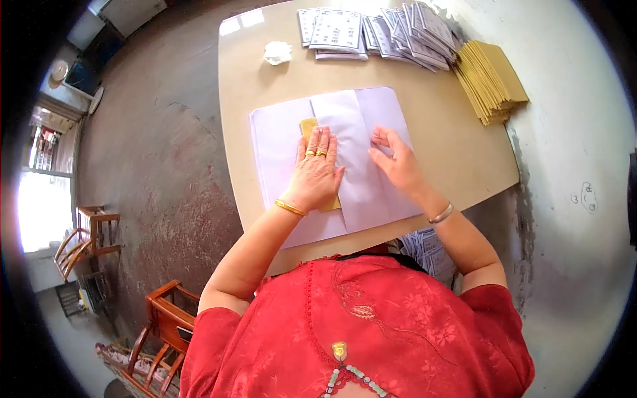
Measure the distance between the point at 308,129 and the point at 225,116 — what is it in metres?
0.203

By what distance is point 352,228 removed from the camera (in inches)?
15.63

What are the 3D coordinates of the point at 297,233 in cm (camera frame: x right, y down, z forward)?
(-6.8, 6.1, 39.1)

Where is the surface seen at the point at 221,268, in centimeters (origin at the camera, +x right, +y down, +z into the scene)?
(-18.7, 11.3, 29.4)

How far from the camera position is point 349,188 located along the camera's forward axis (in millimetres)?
395

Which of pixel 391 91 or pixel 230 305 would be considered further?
pixel 391 91

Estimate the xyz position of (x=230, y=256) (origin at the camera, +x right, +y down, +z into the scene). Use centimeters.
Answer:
(-17.0, 9.1, 30.3)

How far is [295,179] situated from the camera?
1.177ft

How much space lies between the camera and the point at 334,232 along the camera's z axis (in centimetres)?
39.6

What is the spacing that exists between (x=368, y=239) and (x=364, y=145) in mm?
190

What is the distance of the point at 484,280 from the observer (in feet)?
0.891

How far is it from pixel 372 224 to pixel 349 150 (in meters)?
0.154

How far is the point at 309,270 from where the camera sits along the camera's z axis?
0.926 feet

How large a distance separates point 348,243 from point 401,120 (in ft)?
0.938

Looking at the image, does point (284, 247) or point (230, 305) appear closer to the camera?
point (230, 305)

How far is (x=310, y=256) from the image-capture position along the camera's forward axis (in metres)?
0.397

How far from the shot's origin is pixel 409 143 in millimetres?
403

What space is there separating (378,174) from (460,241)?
8.18 inches

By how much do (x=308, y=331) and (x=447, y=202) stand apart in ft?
0.963

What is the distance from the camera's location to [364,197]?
399mm
